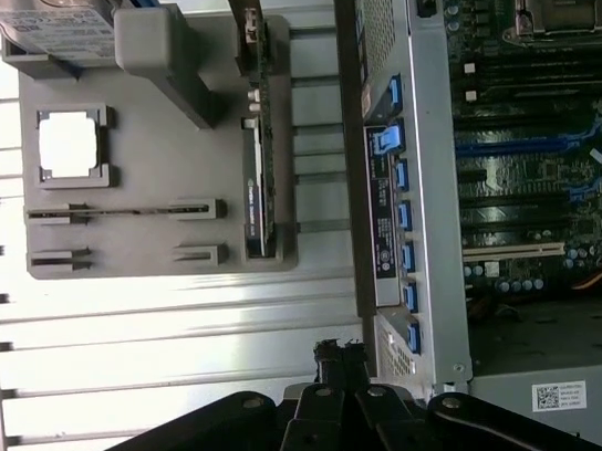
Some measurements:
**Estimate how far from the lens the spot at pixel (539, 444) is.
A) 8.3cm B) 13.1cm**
A)

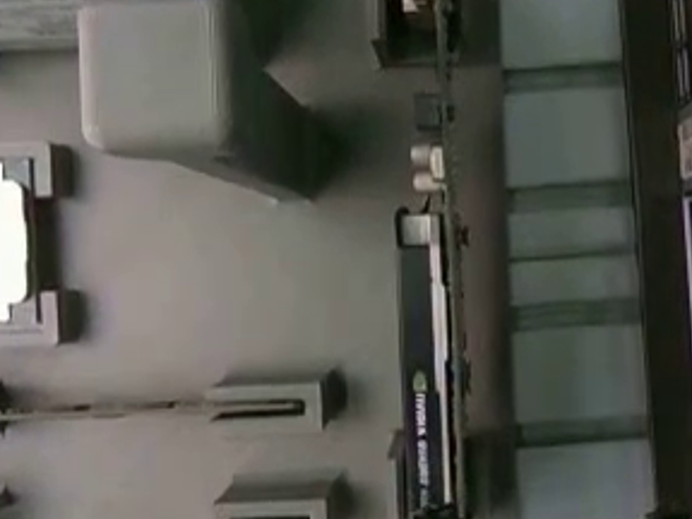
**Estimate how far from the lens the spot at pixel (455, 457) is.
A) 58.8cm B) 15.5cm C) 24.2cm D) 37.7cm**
C)

